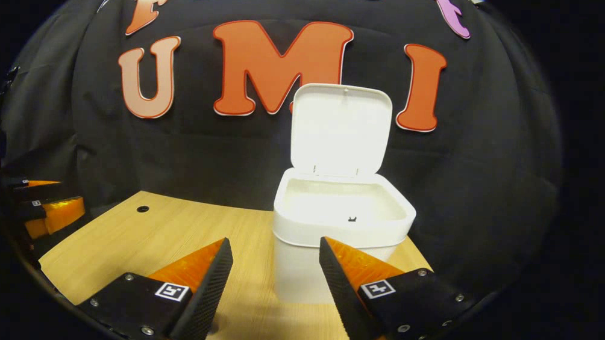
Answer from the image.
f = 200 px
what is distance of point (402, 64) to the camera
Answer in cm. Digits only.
42.9

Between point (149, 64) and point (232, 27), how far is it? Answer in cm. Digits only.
30.0

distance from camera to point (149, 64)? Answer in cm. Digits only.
36.9

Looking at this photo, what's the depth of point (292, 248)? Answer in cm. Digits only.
22.8

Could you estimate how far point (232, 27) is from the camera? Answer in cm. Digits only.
34.7

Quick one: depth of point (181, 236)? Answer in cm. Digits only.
47.1

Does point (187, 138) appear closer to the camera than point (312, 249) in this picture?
no

